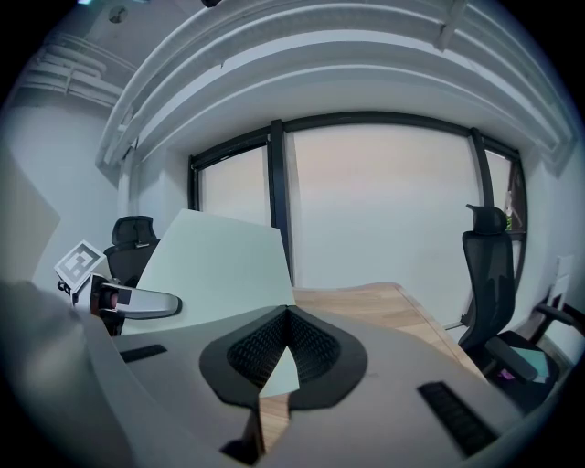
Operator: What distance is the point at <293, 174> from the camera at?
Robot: It's roughly 82.3 centimeters from the lens.
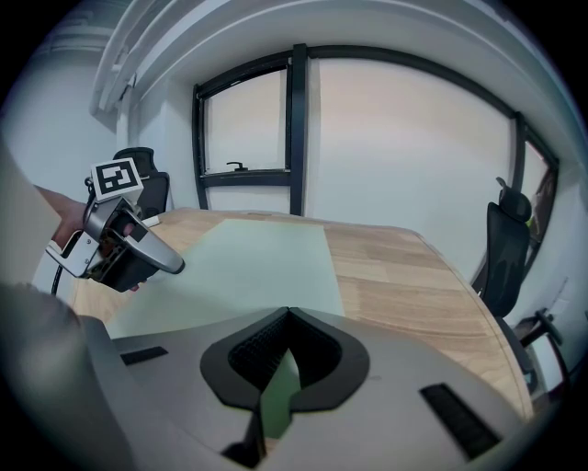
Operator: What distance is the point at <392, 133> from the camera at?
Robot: It's roughly 52.7 centimeters from the lens.
